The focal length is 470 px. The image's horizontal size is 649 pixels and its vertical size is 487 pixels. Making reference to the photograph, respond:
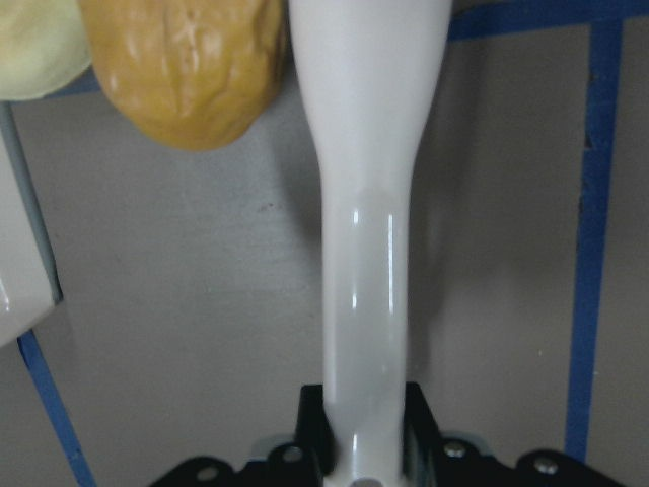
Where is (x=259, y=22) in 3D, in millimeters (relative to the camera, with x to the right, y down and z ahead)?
(-19, -58, 125)

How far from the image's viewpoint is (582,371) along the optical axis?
0.633 feet

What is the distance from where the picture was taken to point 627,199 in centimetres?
16.5

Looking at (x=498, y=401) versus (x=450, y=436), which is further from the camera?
(x=498, y=401)

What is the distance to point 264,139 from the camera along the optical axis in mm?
167

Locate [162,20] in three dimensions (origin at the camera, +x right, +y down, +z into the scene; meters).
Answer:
(-0.044, -0.058, 0.123)

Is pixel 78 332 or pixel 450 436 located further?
pixel 78 332

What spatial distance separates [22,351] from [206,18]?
0.177 meters

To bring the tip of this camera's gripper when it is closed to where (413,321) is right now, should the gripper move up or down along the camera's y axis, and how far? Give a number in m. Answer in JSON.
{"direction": "up", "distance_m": 0.027}

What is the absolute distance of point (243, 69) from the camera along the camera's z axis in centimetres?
13.0

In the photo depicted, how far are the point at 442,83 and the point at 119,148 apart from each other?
0.118 metres

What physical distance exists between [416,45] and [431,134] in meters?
0.051

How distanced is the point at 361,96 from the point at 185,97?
0.167 feet

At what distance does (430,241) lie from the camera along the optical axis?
177mm

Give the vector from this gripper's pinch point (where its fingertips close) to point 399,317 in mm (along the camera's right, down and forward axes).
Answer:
(8, -39, -32)

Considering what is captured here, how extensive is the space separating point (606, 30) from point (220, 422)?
0.217 meters

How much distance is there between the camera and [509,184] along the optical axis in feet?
0.545

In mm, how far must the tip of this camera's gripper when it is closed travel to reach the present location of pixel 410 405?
26

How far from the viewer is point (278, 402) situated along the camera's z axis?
211 mm

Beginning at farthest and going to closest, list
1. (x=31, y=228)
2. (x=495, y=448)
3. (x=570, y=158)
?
(x=495, y=448)
(x=31, y=228)
(x=570, y=158)

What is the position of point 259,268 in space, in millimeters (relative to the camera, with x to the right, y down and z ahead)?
(-28, 11, 186)

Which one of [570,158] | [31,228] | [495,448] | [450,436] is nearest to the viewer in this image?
[450,436]

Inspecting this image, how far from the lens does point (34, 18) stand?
141mm

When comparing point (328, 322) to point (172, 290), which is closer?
point (328, 322)

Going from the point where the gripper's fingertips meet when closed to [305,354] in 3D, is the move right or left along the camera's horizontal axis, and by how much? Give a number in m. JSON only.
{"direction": "left", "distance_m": 0.021}

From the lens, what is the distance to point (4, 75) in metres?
0.149

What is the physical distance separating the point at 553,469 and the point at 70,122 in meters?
0.183
